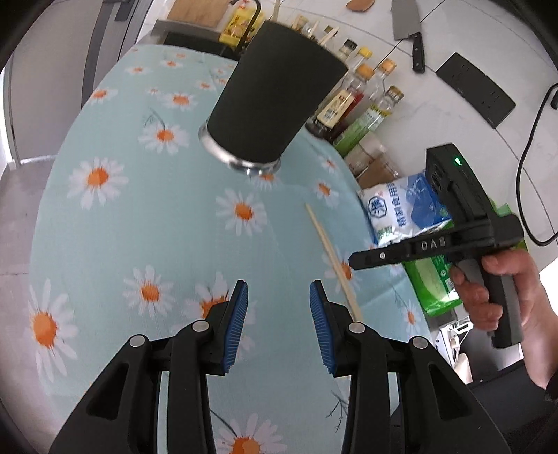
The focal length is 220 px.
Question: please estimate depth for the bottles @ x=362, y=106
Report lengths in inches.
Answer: 15 inches or so.

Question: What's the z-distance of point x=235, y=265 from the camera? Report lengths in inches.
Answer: The depth is 7 inches.

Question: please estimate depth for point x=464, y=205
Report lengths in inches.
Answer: It's roughly 5 inches from the lens.

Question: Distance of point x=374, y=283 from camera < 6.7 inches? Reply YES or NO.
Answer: NO

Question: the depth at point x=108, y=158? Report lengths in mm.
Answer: 148 millimeters.

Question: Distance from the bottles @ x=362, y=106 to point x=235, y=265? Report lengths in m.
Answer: That's roughly 0.42 meters.

